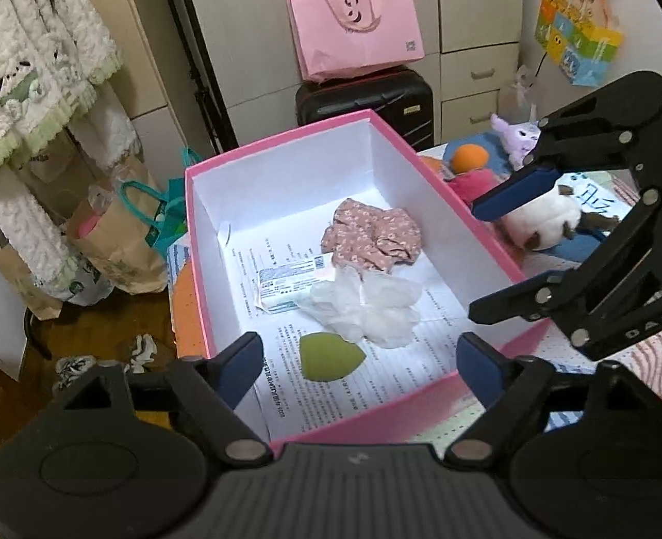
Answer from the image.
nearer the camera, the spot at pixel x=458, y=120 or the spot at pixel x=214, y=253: The spot at pixel x=214, y=253.
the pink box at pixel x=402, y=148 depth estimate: 13.2 in.
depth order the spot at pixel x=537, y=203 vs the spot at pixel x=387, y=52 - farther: The spot at pixel x=387, y=52.
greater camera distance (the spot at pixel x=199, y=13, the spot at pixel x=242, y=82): The spot at pixel x=242, y=82.
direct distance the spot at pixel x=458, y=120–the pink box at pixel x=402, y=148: 43.7 in.
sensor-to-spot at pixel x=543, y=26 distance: 32.4 in.
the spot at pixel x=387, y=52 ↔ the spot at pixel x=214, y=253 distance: 29.9 in.
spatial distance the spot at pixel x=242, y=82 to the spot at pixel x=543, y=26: 35.0 in.
